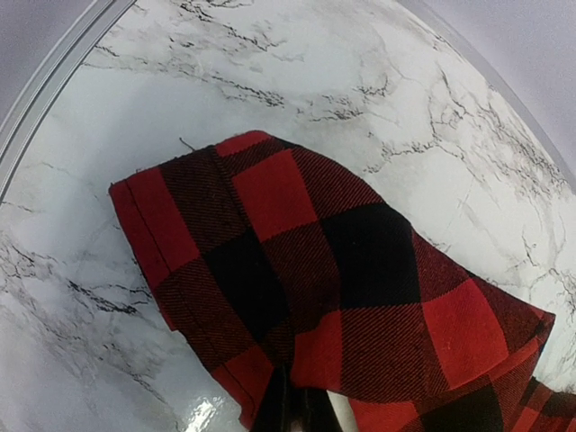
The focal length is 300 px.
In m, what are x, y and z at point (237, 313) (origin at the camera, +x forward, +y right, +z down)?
(0.103, -0.020, 0.032)

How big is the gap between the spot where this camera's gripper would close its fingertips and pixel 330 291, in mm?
33

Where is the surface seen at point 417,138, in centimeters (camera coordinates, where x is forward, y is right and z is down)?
(13.5, 6.0, -4.1)

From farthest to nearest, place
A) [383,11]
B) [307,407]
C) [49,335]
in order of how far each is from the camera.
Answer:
[383,11]
[49,335]
[307,407]

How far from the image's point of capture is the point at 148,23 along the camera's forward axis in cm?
10.5

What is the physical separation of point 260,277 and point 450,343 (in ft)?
0.24

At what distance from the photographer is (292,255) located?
4.08 inches

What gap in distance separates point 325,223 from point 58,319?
115 mm

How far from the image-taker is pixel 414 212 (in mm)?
133

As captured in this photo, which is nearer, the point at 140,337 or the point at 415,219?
the point at 140,337

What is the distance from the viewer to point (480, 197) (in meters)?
0.14

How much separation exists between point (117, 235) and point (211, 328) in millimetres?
50

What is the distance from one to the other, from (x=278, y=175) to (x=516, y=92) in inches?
7.61

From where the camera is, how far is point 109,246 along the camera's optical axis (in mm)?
102

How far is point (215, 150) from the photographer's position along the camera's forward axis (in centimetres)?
10.8

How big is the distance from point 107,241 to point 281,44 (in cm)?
11.0

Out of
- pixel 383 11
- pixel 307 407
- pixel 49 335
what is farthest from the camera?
pixel 383 11

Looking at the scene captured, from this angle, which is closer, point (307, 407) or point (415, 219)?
point (307, 407)

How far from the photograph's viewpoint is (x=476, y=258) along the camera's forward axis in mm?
143

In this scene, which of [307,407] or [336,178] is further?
[336,178]

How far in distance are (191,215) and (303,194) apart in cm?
4.1

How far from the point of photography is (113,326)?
101 mm

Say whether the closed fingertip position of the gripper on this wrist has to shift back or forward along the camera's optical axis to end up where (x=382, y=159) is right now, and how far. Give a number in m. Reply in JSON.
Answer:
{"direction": "forward", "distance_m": 0.037}

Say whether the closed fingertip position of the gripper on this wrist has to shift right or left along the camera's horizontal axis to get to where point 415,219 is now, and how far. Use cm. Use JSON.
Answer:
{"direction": "right", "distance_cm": 5.5}

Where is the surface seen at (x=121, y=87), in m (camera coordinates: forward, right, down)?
(0.103, -0.071, -0.055)

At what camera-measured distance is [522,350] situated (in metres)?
0.12

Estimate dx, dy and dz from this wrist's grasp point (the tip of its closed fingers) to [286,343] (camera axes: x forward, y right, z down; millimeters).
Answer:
(9, -3, -10)
